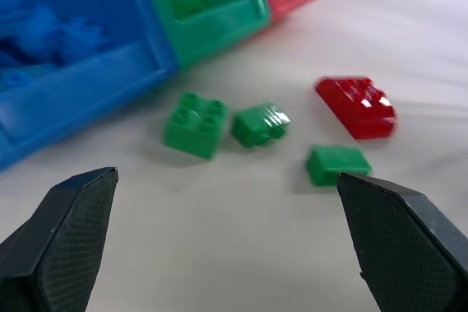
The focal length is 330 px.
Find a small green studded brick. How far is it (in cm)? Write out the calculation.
Position in the image: (258, 125)
Edges: (233, 134), (287, 116)
Apparent size = sqrt((287 - 233)^2 + (134 - 116)^2) = 57 px
Physical size: about 3.6 cm
Distance from the camera = focal length * physical size / apparent size = 330 * 3.6 / 57 = 20.8 cm
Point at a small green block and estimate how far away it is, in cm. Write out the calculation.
Position in the image: (194, 126)
Edges: (170, 116), (222, 133)
Apparent size = sqrt((222 - 170)^2 + (133 - 116)^2) = 55 px
Physical size: about 3.0 cm
Distance from the camera = focal length * physical size / apparent size = 330 * 3.0 / 55 = 18.0 cm
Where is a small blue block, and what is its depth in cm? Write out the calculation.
Position in the image: (35, 37)
Edges: (29, 55), (52, 13)
Apparent size = sqrt((52 - 29)^2 + (55 - 13)^2) = 48 px
Physical size: about 3.1 cm
Distance from the camera = focal length * physical size / apparent size = 330 * 3.1 / 48 = 21.3 cm
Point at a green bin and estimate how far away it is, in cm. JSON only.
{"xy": [198, 26], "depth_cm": 20.0}
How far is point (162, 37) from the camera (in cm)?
18.3
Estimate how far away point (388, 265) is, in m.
0.074
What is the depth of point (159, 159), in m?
0.184
